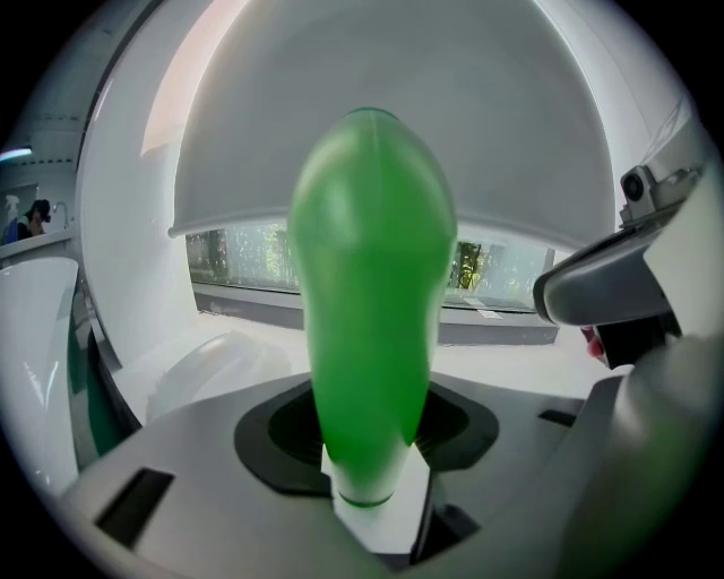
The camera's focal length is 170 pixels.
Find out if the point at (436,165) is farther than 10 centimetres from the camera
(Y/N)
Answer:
Y
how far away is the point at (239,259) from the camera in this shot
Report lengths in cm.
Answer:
42.3 centimetres
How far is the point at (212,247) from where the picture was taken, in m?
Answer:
0.426 metres
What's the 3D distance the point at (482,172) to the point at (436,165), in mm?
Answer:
50 millimetres
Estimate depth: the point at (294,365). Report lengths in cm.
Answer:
23.7 centimetres
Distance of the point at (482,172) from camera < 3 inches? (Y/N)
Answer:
N
